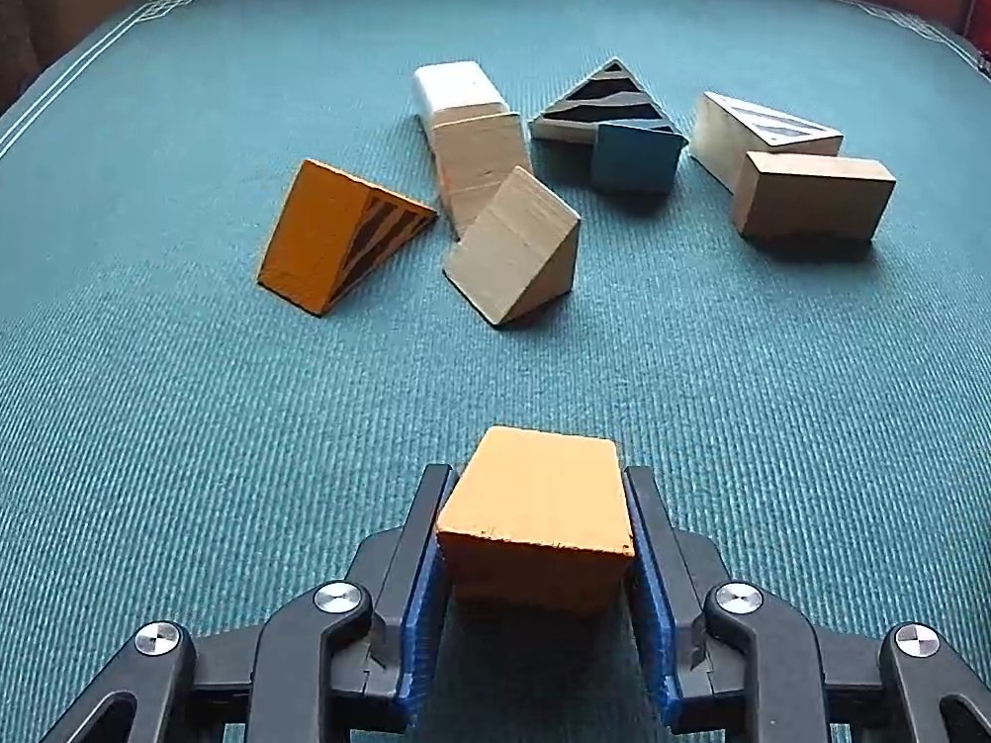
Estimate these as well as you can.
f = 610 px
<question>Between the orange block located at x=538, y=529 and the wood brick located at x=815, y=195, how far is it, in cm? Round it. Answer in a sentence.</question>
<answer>In the real scene, the wood brick located at x=815, y=195 and the orange block located at x=538, y=529 are separated by 16 centimetres, point to point.</answer>
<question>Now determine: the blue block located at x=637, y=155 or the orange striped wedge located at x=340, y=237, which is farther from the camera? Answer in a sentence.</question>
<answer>Comparing the orange striped wedge located at x=340, y=237 and the blue block located at x=637, y=155, the more distant object is the blue block.</answer>
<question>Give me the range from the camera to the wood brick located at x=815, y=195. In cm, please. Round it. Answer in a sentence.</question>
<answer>The distance from the camera to the wood brick located at x=815, y=195 is 19 centimetres.</answer>
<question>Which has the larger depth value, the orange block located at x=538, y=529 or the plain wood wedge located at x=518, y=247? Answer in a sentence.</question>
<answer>Comparing the orange block located at x=538, y=529 with the plain wood wedge located at x=518, y=247, the object at greater depth is the plain wood wedge.</answer>
